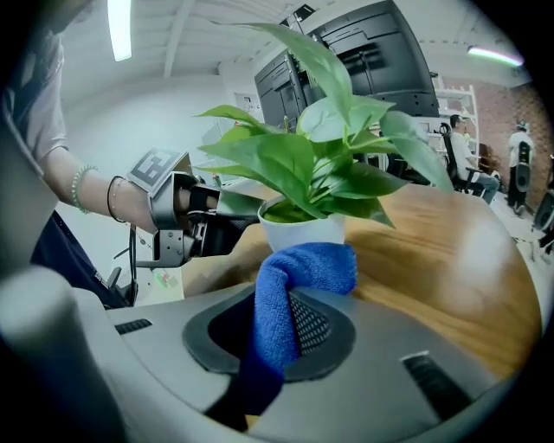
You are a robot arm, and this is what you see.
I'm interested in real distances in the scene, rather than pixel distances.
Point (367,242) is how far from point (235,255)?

It comes to 22 cm.

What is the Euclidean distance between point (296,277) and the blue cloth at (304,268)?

Around 1 cm.

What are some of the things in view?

Potted plant, blue cloth, wooden table, monitors, people

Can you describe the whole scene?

A leafy green plant in a white pot stands on a wooden table, with a blue cloth in front of it. On the left, a person's arm wears bracelets and a device with a patterned marker. Dark monitors and other people are in the bright room behind.

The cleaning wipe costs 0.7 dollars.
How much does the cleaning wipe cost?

The cleaning wipe costs 0.7 dollars.

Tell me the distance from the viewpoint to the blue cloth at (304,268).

Looks like 10 cm.

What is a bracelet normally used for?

Decorating the wrist

